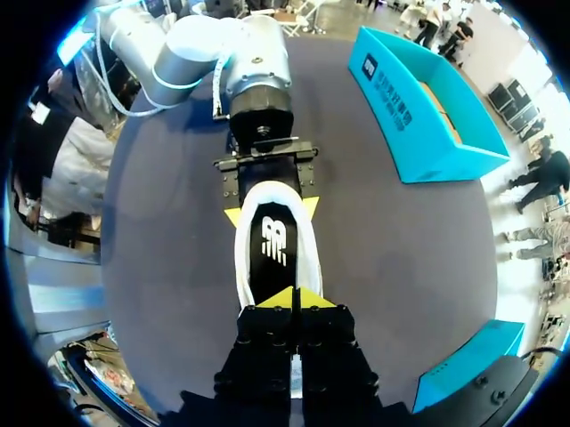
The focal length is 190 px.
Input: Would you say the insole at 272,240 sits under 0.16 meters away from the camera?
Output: No
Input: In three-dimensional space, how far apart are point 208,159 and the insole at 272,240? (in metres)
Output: 0.19 meters
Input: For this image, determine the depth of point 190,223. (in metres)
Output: 0.26 meters
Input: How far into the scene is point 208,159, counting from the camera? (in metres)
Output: 0.29 meters
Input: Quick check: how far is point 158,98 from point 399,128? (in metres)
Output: 0.42 meters
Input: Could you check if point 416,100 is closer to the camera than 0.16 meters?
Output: No
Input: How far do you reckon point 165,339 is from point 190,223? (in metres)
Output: 0.22 meters
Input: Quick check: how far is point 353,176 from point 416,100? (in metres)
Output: 0.17 meters
